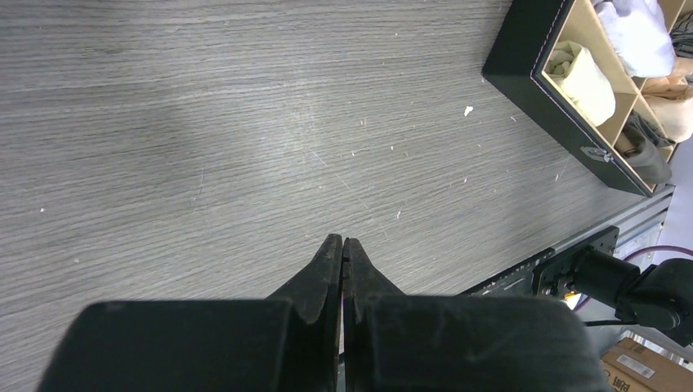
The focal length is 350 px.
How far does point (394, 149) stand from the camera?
0.877 feet

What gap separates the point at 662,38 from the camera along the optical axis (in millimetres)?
283

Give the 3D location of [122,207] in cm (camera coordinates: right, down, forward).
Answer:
(-11.7, 0.5, 18.4)

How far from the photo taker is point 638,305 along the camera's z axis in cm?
39.9

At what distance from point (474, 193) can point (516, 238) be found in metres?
0.108

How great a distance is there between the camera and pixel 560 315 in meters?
0.033

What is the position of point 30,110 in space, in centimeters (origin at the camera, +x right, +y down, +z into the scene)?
(-13.9, -3.9, 15.4)

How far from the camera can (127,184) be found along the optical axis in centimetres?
18.2

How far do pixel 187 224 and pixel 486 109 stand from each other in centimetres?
25.6

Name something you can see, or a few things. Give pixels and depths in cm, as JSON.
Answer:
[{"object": "cardboard box", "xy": [619, 358], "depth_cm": 65.7}, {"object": "pale label", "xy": [640, 367], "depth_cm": 63.4}]

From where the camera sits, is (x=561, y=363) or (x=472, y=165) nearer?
(x=561, y=363)

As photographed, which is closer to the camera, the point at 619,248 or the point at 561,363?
the point at 561,363

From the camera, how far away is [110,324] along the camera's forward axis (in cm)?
3.3

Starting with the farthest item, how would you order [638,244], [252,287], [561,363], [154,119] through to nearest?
[638,244] → [252,287] → [154,119] → [561,363]

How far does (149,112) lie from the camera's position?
17.7 centimetres

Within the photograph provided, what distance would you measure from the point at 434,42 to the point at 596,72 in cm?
15.0

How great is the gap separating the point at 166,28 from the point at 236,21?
3.5 centimetres

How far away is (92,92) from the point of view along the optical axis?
0.163 meters
